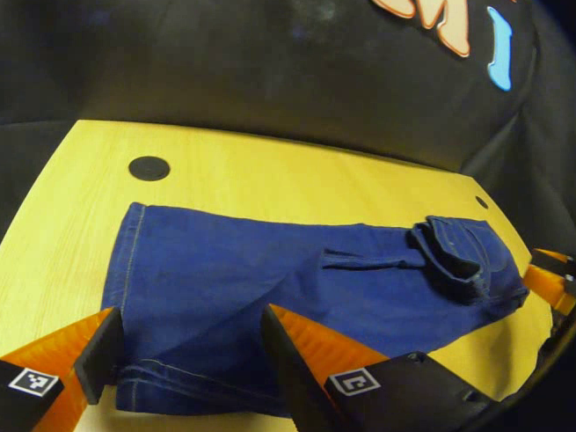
depth of point (x=38, y=51)
Tell me briefly. -> Approximately 208 mm.
At what distance from the camera does point (x=167, y=144) appear? Tell me briefly. -> Looks like 378 mm.
checking depth order, point (x=227, y=411) or point (x=202, y=162) nearer the camera? Tell me briefly. -> Looks like point (x=227, y=411).
Estimate the camera's range to point (x=166, y=14). Tell me briefly. -> 249 mm or so.
